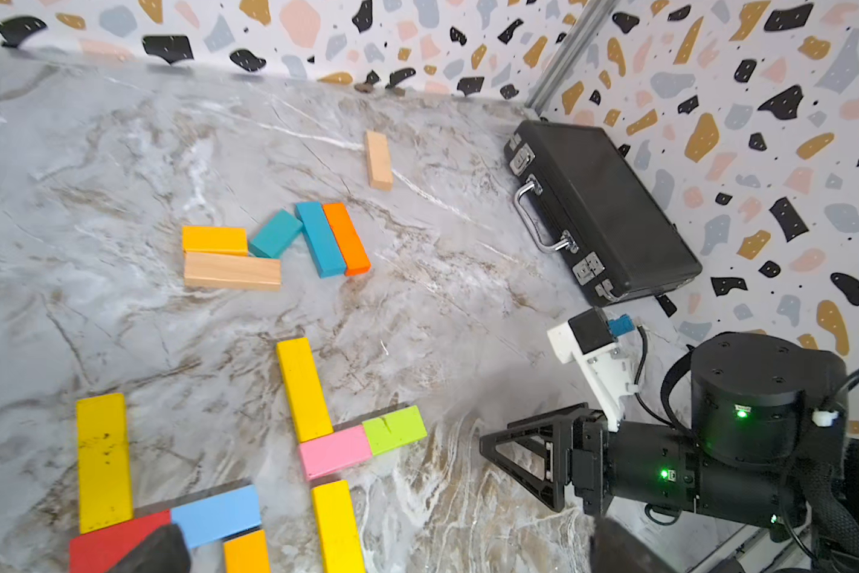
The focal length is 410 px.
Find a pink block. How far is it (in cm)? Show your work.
Pixel: (335, 451)
Edges: (303, 462), (368, 440)
Apparent span = √((368 - 303)² + (462 - 440)²) = 69 px
Actual span ≈ 5.8 cm
Distance = focal length · actual span / apparent span = 410 · 5.8 / 69 = 34.5 cm
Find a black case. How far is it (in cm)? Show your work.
Pixel: (629, 257)
Edges: (522, 123), (649, 294)
Apparent span = √((649 - 522)² + (294 - 123)²) = 213 px
Actual span ≈ 30.3 cm
Distance = focal length · actual span / apparent span = 410 · 30.3 / 213 = 58.3 cm
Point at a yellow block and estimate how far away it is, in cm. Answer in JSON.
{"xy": [343, 562], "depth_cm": 31.6}
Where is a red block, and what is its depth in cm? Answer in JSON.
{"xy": [98, 549], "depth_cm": 27.0}
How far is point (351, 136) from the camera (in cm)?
57.6
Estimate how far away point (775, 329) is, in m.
0.575
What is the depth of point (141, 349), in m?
0.351
